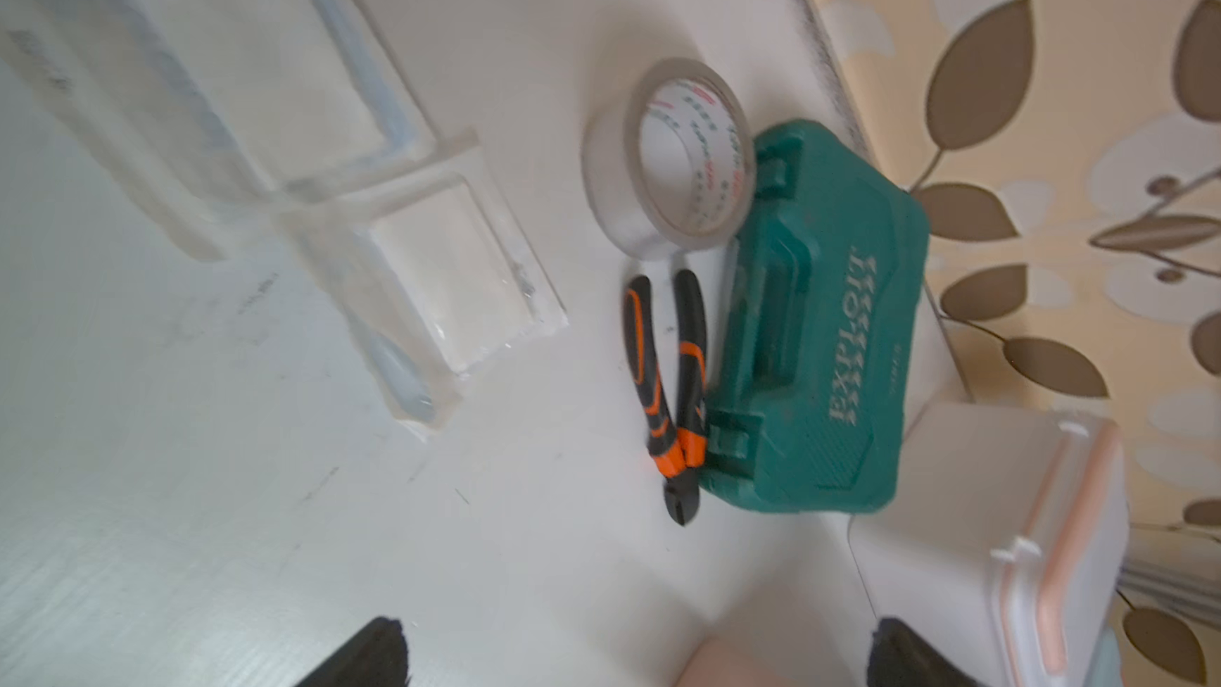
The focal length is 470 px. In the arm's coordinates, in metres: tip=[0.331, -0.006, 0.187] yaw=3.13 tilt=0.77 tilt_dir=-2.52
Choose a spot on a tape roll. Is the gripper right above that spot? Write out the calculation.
Tape roll: at (666, 140)
Where the gripper would land: (422, 471)
Gap right in the picture ≈ 0.148 m
Gap up in the picture ≈ 0.183 m
Picture right, in the arm's axes = (cos(yaw), sin(yaw)) = (cos(3.13), sin(3.13)) = (-1.000, 0.012)
Picture up, in the arm's axes = (-sin(yaw), cos(yaw)) = (-0.012, -1.000)
Move = gap right · picture right + gap up · picture up = 0.148 · (-1.000, 0.012) + 0.183 · (-0.012, -1.000) = (-0.150, -0.181) m
Goal = tip + move = (0.331, -0.006) + (-0.150, -0.181) = (0.181, -0.187) m
Distance to move = √((-0.150)² + (-0.181)²) = 0.235 m
Lined up (within 0.02 m)? 0.235 ≥ 0.02, so no
